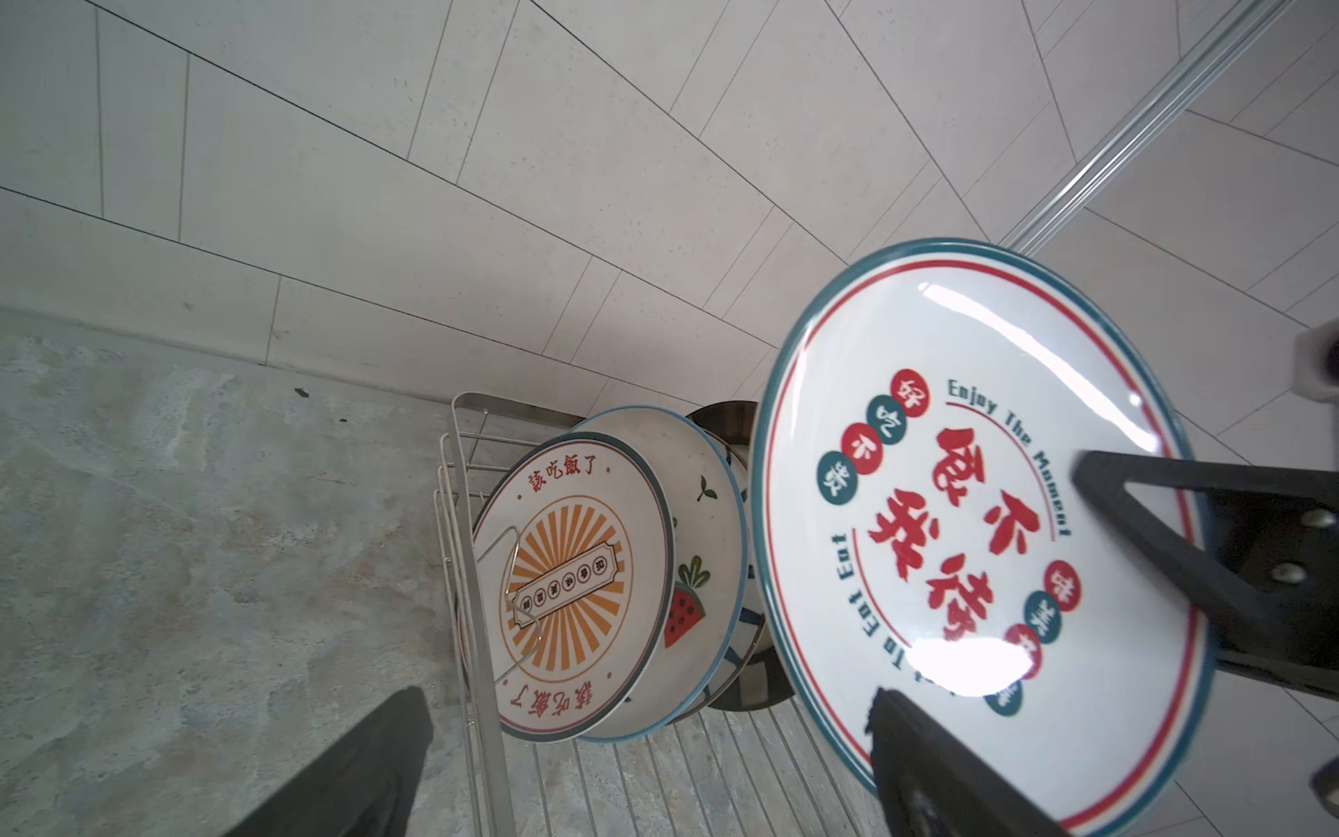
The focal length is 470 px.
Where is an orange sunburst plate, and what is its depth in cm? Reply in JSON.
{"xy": [572, 579], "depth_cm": 30.6}
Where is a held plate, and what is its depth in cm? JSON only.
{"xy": [971, 522], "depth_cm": 18.4}
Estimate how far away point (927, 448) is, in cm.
18.2
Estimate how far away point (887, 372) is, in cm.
17.7
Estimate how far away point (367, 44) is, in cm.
31.0
